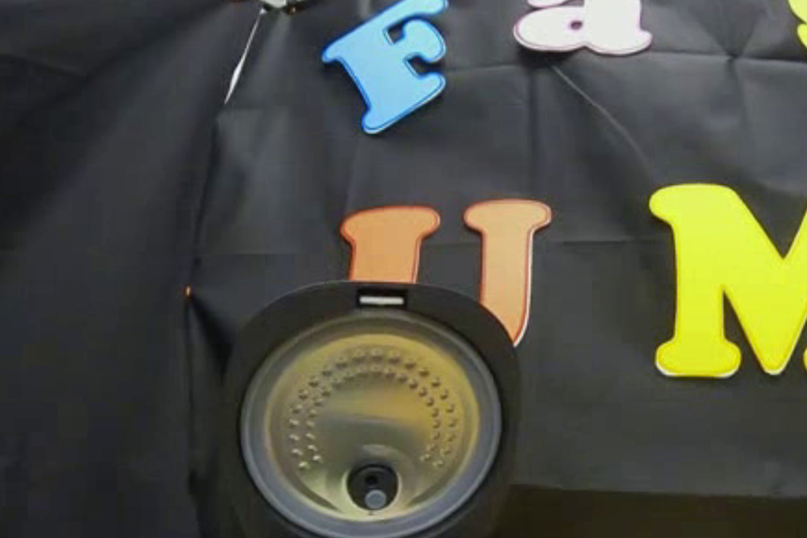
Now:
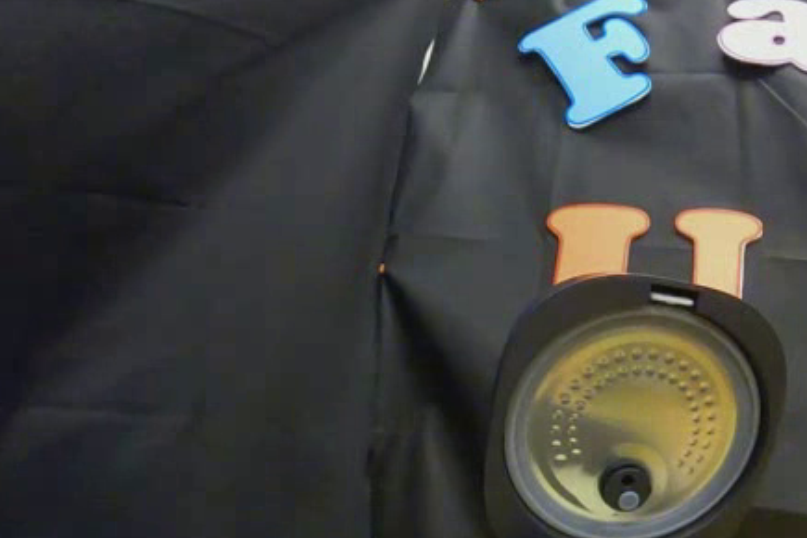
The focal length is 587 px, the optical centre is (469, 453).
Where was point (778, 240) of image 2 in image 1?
[567, 223]
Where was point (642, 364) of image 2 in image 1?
[367, 366]
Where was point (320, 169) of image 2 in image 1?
[123, 198]
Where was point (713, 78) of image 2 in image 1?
[507, 70]
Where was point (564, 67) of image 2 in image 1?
[364, 74]
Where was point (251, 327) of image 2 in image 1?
[65, 361]
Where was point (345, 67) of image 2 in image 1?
[151, 93]
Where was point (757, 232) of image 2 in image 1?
[546, 219]
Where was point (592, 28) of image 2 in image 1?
[392, 32]
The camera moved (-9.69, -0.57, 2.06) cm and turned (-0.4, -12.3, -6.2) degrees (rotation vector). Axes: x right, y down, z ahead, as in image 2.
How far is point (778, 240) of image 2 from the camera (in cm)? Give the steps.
In image 1: (567, 223)
Lens distortion: too large to triangulate
Depth by eye: about 67.7 cm
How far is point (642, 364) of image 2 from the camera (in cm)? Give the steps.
In image 1: (367, 366)
Lens distortion: too large to triangulate
Depth by eye: about 39.2 cm
